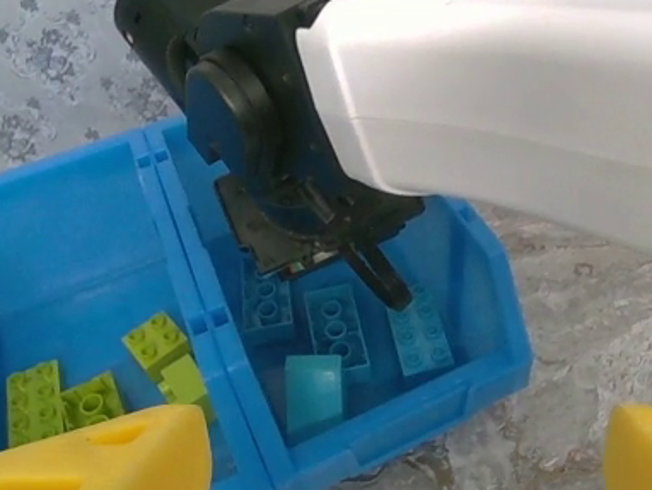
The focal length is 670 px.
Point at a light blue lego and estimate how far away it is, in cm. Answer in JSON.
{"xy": [331, 308], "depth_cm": 43.5}
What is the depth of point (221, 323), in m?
0.334
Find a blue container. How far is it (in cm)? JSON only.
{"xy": [446, 250], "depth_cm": 40.0}
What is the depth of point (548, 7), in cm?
13.0
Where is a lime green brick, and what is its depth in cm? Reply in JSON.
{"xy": [33, 390], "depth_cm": 41.4}
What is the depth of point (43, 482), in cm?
7.0
